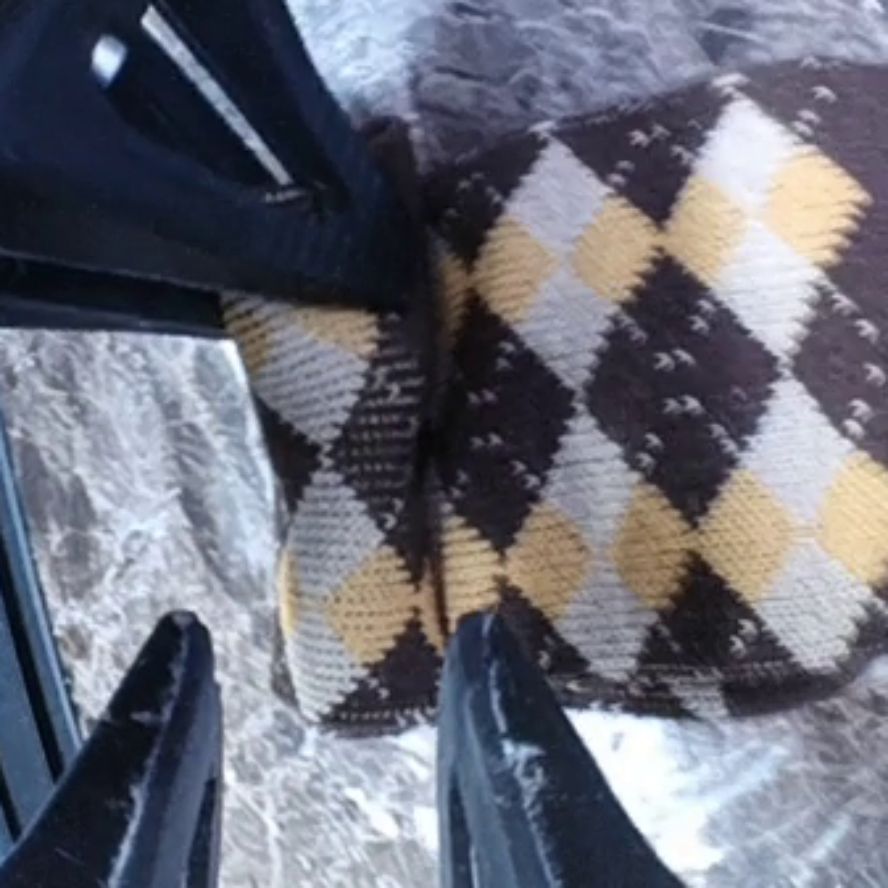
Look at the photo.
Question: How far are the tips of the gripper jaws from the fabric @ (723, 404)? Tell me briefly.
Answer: 64 millimetres away.

